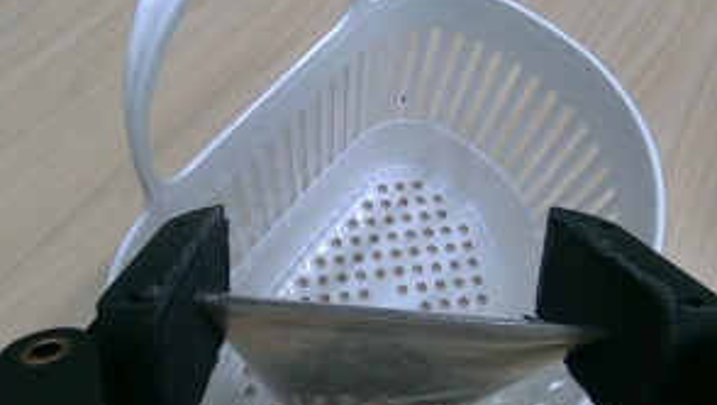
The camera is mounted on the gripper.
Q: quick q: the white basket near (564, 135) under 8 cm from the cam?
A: no
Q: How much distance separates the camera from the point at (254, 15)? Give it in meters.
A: ~0.305 m
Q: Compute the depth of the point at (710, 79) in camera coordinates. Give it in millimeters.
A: ~307 mm
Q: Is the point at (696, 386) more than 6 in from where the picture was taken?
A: no
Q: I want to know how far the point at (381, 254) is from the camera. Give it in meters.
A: ~0.238 m
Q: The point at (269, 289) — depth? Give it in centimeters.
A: ~22.4 cm
